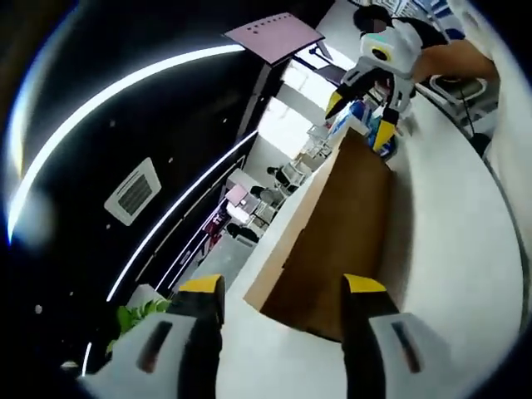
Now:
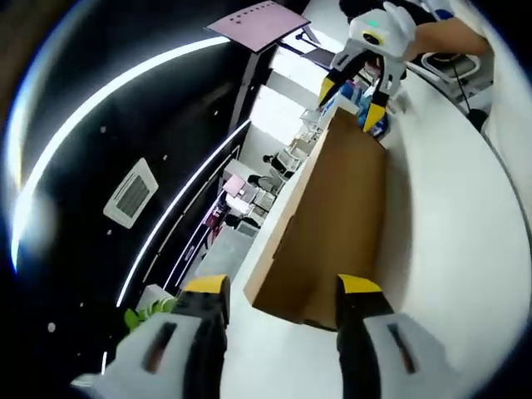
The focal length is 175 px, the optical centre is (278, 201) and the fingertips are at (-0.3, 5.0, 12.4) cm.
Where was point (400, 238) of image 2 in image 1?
[401, 252]
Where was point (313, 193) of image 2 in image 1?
[323, 209]
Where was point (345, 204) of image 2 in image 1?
[351, 221]
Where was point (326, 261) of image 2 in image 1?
[329, 273]
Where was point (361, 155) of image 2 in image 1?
[368, 175]
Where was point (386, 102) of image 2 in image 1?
[396, 121]
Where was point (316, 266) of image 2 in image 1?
[320, 277]
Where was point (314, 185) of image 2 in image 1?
[324, 202]
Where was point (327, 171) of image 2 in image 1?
[337, 190]
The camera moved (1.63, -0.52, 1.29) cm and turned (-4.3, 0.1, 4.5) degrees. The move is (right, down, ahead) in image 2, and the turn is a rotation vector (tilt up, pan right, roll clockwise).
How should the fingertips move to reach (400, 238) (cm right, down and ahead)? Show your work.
In image 1: (401, 252)
Lens distortion: too large to triangulate
Depth ≈ 15.1 cm
Right of the camera ≈ 13.0 cm
Down from the camera ≈ 4.0 cm
From the fingertips = (right, down, depth) - fingertips = (13.0, 4.0, 15.1) - (-0.3, 5.0, 12.4) = (13.3, -1.0, 2.7) cm
Between the fingers? no
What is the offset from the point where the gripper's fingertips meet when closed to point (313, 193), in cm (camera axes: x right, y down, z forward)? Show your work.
In image 1: (323, 209)
Lens distortion: too large to triangulate
Depth ≈ 15.5 cm
Right of the camera = (x - centre x) * depth / focal length = (313 - 278) * 15.5 / 175 = 3.1 cm
Down from the camera = (y - centre y) * depth / focal length = (193 - 201) * 15.5 / 175 = -0.7 cm
From the fingertips = (right, down, depth) - fingertips = (3.1, -0.7, 15.5) - (-0.3, 5.0, 12.4) = (3.4, -5.7, 3.1) cm
Between the fingers? no
